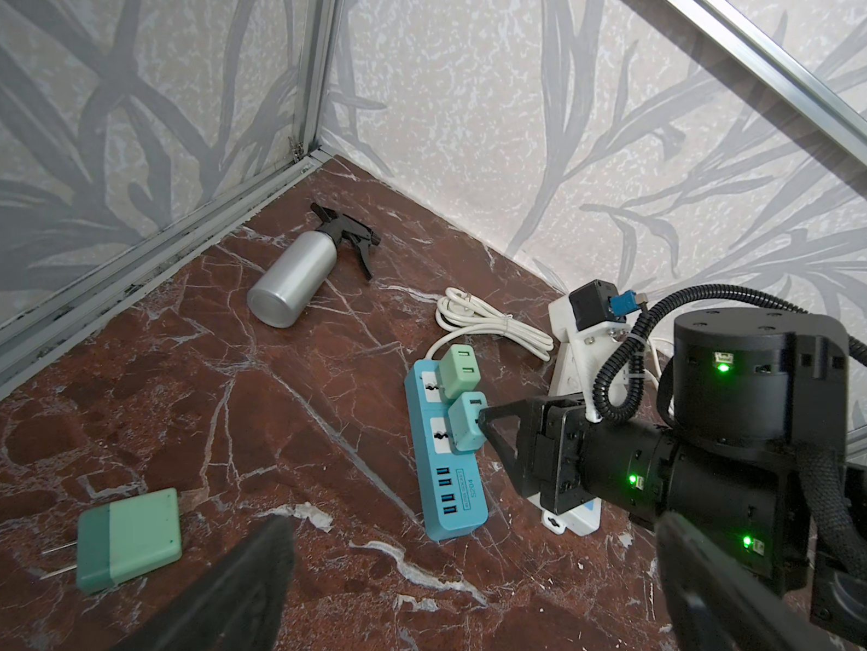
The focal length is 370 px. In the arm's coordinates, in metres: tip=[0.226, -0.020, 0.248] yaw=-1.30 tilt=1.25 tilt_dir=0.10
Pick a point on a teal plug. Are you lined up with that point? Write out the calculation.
Teal plug: pixel (466, 423)
Going straight down, the gripper lands at: (307, 638)
Offset right in the image ≈ 0.084 m
Offset up in the image ≈ 0.139 m
Image right, in the arm's axes = (cos(yaw), sin(yaw)) = (cos(-1.30), sin(-1.30)) = (0.267, -0.964)
Image up, in the arm's axes = (-sin(yaw), cos(yaw)) = (0.964, 0.267)
Move = offset right · image right + offset up · image up = 0.084 · (0.267, -0.964) + 0.139 · (0.964, 0.267) = (0.156, -0.044) m
Goal = tip + move = (0.226, -0.020) + (0.156, -0.044) = (0.382, -0.064) m
Length of the move = √(0.156² + (-0.044)²) = 0.162 m
Lined up (within 0.02 m)? 0.162 ≥ 0.02, so no
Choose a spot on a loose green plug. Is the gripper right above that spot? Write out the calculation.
Loose green plug: pixel (128, 541)
Going straight down, the gripper lands at: (307, 638)
Offset right in the image ≈ -0.120 m
Offset up in the image ≈ 0.039 m
Image right, in the arm's axes = (cos(yaw), sin(yaw)) = (cos(-1.30), sin(-1.30)) = (0.267, -0.964)
Image up, in the arm's axes = (-sin(yaw), cos(yaw)) = (0.964, 0.267)
Move = offset right · image right + offset up · image up = -0.120 · (0.267, -0.964) + 0.039 · (0.964, 0.267) = (0.006, 0.126) m
Goal = tip + move = (0.226, -0.020) + (0.006, 0.126) = (0.232, 0.106) m
Length of the move = √(0.006² + 0.126²) = 0.126 m
Lined up (within 0.02 m)? 0.126 ≥ 0.02, so no
